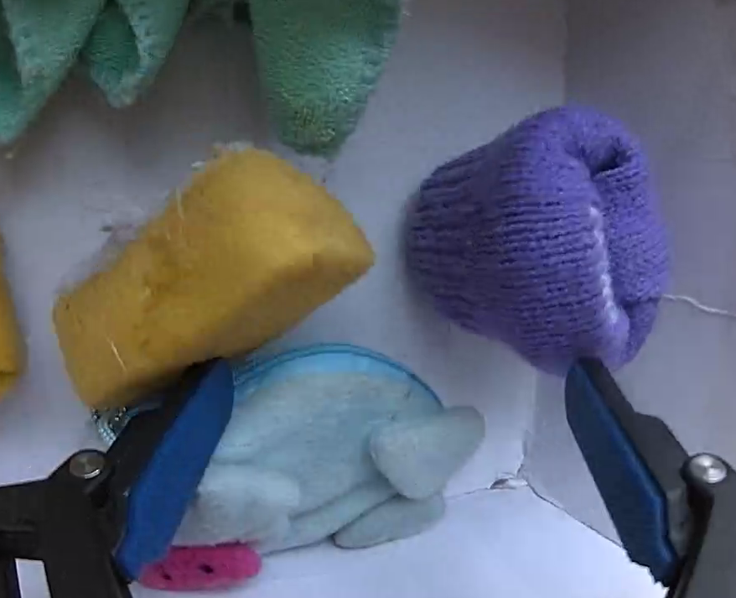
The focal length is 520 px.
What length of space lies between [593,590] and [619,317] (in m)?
0.085

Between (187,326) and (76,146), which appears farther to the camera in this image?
(76,146)

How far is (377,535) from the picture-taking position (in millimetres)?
156

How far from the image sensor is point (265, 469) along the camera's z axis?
12.8 cm

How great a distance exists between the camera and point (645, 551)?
0.233 ft

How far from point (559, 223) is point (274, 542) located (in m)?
0.118

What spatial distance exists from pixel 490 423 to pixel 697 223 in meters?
0.109

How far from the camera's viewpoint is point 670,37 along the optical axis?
133mm

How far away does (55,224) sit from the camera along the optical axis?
0.124 m

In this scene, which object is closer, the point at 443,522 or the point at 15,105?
the point at 15,105

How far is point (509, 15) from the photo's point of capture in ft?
0.540

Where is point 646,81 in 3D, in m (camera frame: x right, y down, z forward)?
(0.095, -0.072, 0.146)

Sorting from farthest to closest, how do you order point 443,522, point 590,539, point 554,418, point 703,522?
point 554,418, point 443,522, point 590,539, point 703,522

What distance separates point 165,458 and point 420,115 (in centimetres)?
12.9

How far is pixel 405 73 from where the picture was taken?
15.6 cm

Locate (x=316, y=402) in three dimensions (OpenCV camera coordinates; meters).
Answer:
(-0.013, 0.027, 0.132)

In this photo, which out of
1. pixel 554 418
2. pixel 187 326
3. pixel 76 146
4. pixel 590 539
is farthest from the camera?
pixel 554 418

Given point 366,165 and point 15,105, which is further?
point 366,165

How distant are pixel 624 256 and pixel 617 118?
6.9 centimetres

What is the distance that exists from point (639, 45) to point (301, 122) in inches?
4.78

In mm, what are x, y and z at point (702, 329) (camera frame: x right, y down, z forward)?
(104, 13, 137)

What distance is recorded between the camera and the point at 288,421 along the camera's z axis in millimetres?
130

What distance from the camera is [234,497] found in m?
0.118
